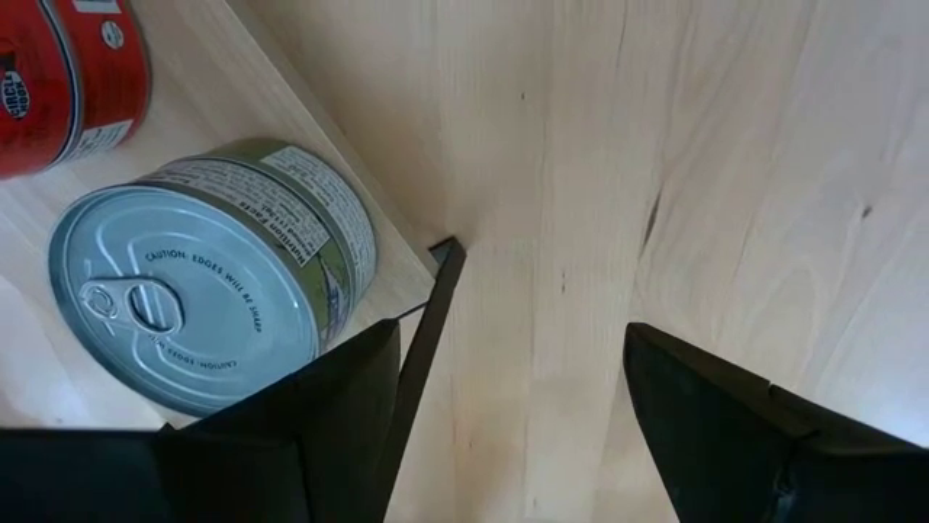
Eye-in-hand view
Q1. What vertical offset, in the gripper frame, lies between the red tin at (58, 73) and the gripper's approach axis?
A1. 6.2 cm up

Q2. How far away from the viewer does the red tin at (58, 73) sit?
A2. 13.8 cm

Q3. How far away from the fingertips is the green-labelled tin at (189, 284)?
A3. 10.1 cm

Q4. What lateral offset separates the red tin at (58, 73) from the gripper's fingertips?
A4. 13.2 cm to the left

